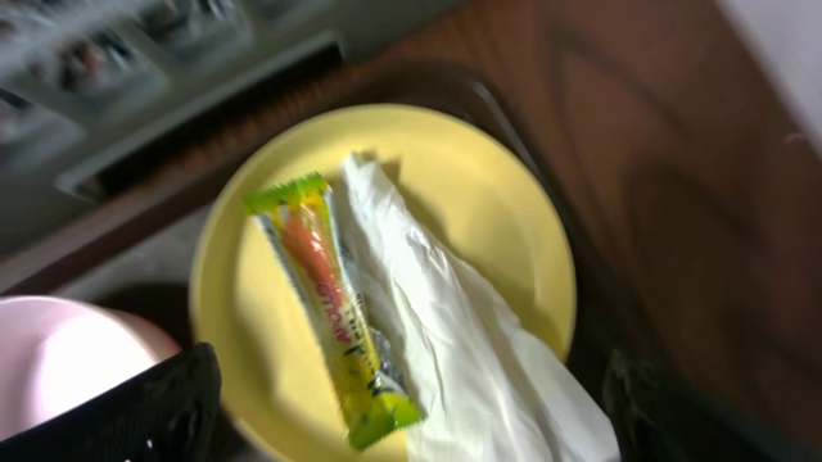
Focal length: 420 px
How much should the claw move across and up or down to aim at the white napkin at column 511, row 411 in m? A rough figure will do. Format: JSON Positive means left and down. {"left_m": -0.05, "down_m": 0.08}
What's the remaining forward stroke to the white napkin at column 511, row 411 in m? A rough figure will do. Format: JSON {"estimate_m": 0.06}
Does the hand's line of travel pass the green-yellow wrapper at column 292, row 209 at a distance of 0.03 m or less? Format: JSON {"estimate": false}
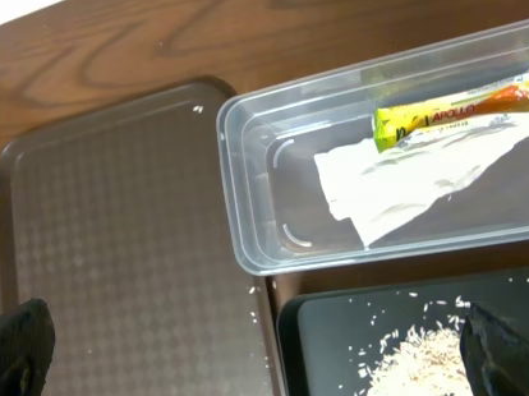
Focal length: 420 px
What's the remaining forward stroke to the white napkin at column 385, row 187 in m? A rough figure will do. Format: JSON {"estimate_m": 0.24}
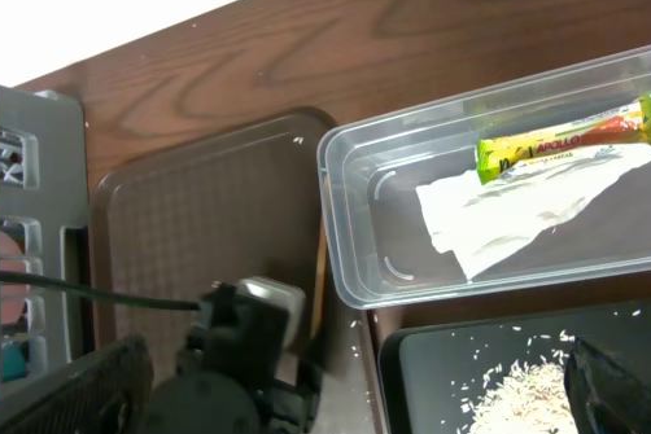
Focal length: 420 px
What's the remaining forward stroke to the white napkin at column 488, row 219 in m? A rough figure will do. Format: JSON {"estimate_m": 0.24}
